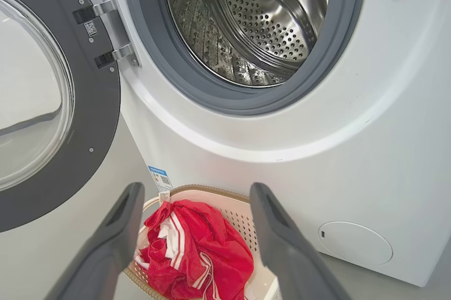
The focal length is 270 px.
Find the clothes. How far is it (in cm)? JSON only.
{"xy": [194, 256], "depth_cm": 42.9}
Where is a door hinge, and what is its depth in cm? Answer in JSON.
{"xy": [116, 26], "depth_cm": 42.8}
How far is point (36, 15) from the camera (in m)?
0.359
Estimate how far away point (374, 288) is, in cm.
40.7
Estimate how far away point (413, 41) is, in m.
0.232
